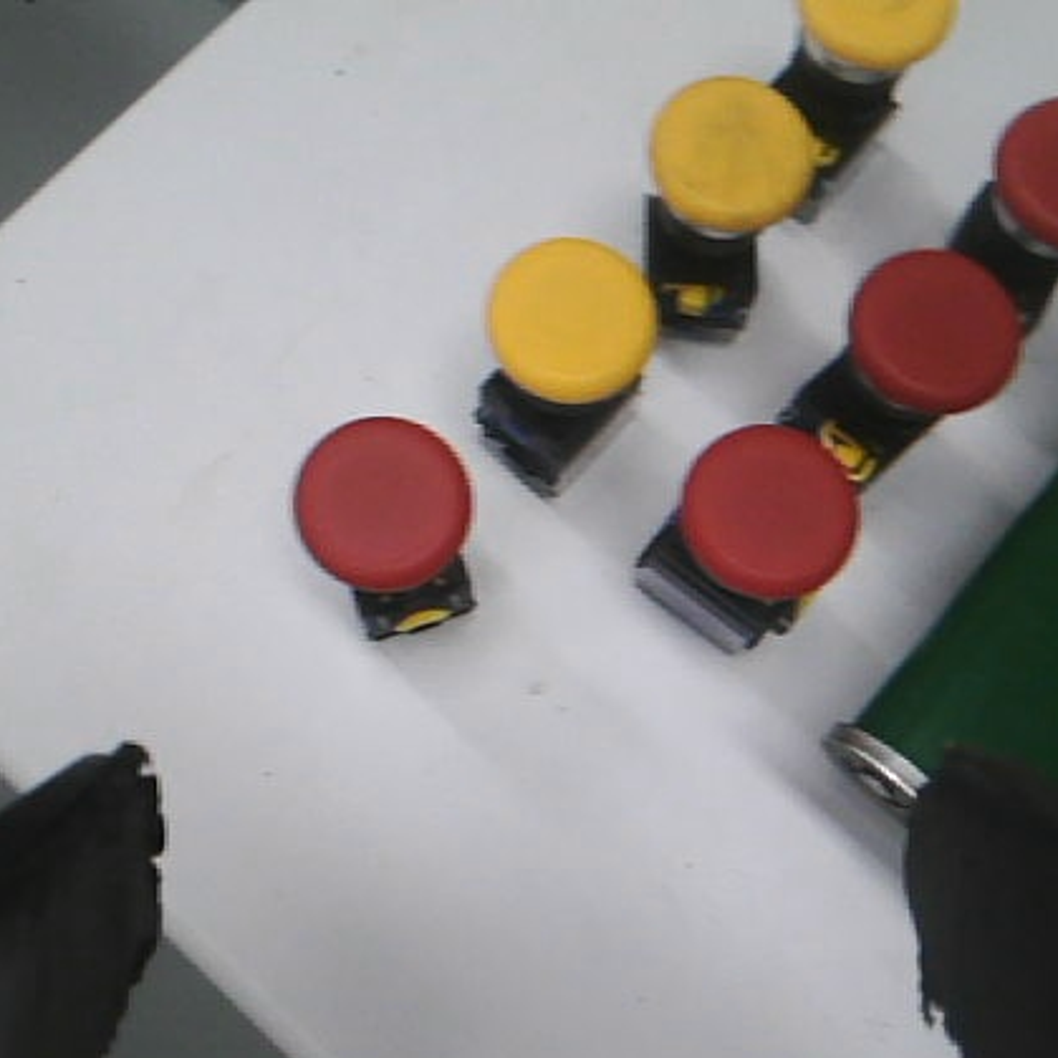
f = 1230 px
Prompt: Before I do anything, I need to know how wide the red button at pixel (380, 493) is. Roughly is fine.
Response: 38 mm

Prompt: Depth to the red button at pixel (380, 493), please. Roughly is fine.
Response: 260 mm

